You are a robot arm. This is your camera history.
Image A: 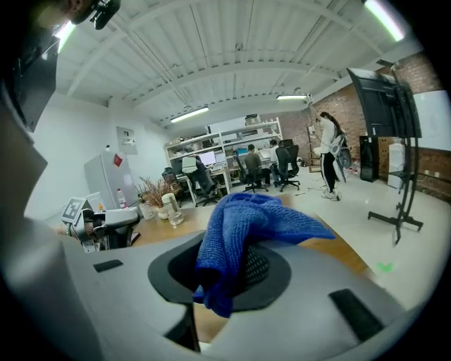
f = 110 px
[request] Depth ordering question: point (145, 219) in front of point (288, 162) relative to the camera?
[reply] Yep
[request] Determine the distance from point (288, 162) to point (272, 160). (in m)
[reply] About 0.45 m
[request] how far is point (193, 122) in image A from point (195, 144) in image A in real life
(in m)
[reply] About 0.88 m
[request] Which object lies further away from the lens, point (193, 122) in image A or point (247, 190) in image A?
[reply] Point (193, 122) in image A
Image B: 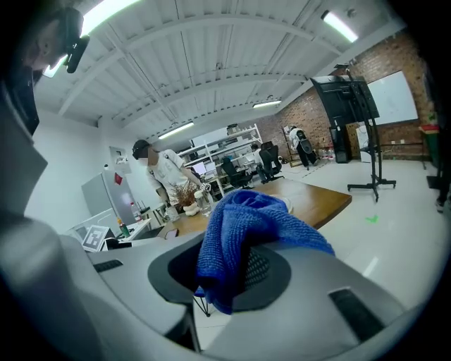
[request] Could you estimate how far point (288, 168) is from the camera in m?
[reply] About 3.61 m
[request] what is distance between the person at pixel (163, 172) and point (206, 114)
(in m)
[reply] About 3.32 m
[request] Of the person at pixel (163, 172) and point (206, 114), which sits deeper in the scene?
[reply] Point (206, 114)
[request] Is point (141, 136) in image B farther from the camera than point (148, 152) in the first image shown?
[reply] Yep
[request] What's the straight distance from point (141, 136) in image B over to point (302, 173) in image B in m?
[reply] About 5.21 m
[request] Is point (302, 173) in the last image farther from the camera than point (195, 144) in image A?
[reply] Nope
